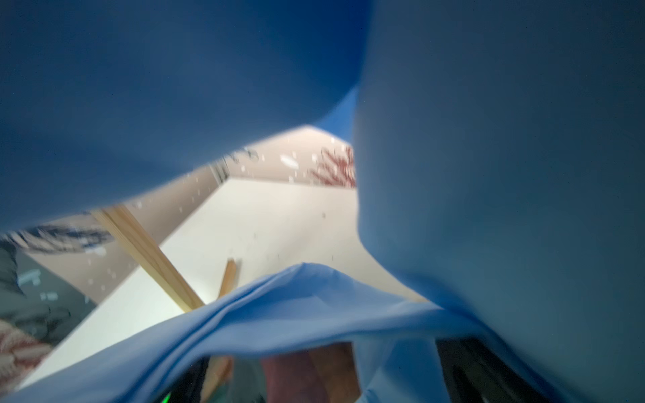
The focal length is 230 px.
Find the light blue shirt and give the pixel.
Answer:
(488,174)

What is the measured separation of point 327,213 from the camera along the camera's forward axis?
59.7cm

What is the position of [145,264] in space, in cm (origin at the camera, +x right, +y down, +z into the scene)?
(-20.9, 7.1, 26.5)

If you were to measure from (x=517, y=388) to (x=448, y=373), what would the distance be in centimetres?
3.0

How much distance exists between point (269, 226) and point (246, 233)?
0.059 metres

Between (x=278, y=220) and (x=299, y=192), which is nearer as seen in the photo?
(x=278, y=220)

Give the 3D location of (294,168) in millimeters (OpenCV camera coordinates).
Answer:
(-95, -95, 739)

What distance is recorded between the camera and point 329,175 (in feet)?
2.345

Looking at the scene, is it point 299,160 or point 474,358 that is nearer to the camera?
point 474,358

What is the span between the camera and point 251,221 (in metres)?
0.610

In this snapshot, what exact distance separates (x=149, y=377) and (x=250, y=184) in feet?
2.361

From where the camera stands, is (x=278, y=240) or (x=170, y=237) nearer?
(x=278, y=240)

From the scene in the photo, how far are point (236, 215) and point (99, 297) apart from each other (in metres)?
0.341

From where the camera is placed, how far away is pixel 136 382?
63 mm

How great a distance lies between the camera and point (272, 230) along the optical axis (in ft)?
1.880

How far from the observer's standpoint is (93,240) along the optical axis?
1.651 ft

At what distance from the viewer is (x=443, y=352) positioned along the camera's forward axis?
8.9cm

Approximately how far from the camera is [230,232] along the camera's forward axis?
58.7cm
